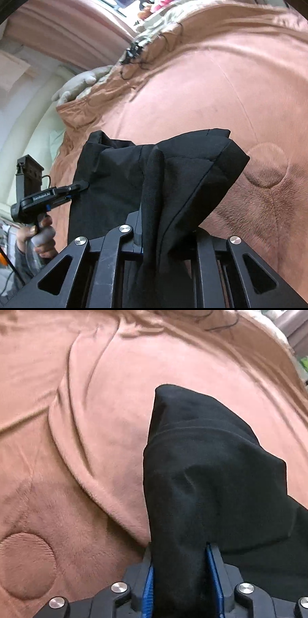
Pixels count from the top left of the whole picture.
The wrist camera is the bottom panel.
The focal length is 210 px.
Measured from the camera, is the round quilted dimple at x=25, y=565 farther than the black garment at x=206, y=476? Yes
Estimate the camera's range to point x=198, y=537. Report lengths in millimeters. It's roughly 95 millimeters from the lens.
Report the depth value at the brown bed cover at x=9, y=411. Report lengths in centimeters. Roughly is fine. It's roughly 18 centimeters from the lens.
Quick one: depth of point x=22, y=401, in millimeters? It's 193 millimeters away.
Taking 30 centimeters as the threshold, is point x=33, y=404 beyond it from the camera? No
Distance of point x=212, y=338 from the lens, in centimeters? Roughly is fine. Estimated at 46 centimeters.
